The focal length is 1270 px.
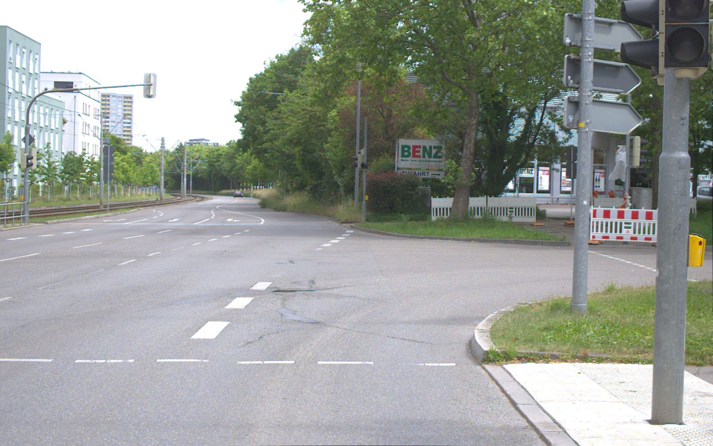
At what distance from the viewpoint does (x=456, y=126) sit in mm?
52597

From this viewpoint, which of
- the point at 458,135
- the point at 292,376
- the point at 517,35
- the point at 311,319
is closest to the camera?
the point at 292,376

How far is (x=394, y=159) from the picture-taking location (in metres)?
55.8

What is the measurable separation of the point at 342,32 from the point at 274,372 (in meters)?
33.2

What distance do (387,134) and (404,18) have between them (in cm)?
1141

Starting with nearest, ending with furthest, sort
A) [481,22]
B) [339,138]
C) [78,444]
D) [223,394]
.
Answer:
[78,444], [223,394], [481,22], [339,138]

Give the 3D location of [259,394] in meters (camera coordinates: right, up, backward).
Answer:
(-0.72, -1.32, -9.63)

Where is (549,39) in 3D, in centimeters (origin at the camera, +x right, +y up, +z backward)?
(686, 622, -4466)

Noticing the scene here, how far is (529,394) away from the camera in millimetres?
9581

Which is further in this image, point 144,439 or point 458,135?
point 458,135

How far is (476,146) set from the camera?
153 feet

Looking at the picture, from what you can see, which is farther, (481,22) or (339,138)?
(339,138)

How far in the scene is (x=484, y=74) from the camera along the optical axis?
4691 cm

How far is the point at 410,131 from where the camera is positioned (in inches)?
2331

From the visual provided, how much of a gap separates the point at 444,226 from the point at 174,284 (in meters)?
25.9

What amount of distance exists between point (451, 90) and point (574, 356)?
3865 centimetres

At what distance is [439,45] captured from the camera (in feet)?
156

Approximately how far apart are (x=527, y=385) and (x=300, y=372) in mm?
1975

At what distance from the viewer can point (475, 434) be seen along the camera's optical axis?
26.9ft

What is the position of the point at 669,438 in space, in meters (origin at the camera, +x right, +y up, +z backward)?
(1.92, -1.33, -7.76)

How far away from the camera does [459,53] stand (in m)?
45.3

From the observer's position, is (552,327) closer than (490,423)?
No

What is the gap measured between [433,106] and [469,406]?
40.6 metres
